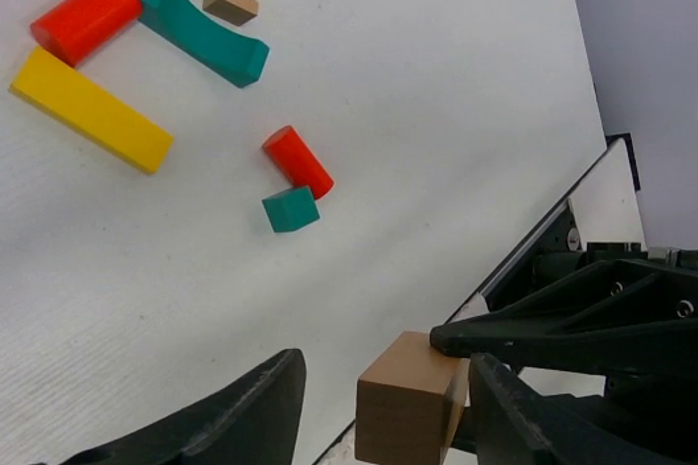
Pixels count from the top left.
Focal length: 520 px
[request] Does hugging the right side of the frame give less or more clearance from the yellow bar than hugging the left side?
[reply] more
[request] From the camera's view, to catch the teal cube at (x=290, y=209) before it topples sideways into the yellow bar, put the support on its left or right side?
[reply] left
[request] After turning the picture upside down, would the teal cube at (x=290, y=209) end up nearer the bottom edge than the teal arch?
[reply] no
